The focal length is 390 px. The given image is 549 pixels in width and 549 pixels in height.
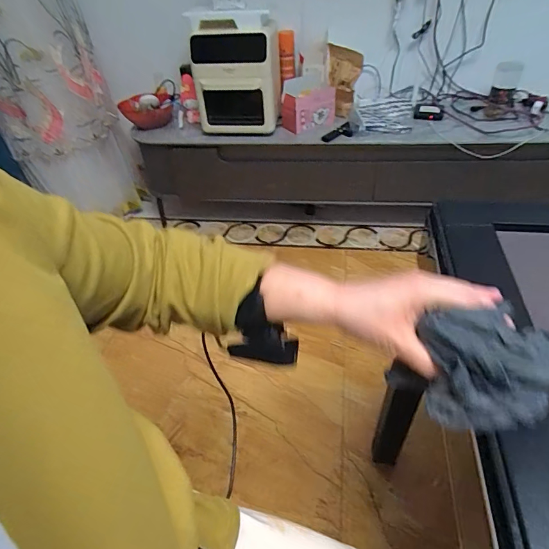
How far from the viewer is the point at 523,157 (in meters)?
1.380

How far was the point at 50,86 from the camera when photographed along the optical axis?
146.1cm

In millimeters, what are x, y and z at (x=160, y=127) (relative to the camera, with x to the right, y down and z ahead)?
(-484, -620, 1656)

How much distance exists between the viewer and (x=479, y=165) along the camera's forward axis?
55.85 inches

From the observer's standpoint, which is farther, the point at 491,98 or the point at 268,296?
the point at 491,98

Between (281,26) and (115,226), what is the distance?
1588 mm

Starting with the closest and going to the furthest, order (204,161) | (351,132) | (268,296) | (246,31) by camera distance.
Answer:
(268,296) < (246,31) < (351,132) < (204,161)

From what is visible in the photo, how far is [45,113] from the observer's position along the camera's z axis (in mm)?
1500

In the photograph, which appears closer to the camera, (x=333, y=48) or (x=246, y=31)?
(x=246, y=31)

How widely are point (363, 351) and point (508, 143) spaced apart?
892 mm

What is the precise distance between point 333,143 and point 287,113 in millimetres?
213

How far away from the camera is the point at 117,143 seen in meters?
1.777

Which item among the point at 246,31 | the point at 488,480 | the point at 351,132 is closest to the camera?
the point at 488,480

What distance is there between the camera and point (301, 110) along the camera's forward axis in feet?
4.747

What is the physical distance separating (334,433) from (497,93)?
1.511m

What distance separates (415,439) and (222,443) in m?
0.546

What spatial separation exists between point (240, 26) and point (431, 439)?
1.450 metres

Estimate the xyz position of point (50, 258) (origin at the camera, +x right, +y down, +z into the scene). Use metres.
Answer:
(-0.145, -0.010, 0.253)

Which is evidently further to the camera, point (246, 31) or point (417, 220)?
point (417, 220)

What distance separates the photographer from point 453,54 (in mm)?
1527

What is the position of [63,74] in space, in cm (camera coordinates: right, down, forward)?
(-78.7, -74.4, 145.7)

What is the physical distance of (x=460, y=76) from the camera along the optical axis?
1.597 metres

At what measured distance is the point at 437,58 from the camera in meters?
1.562
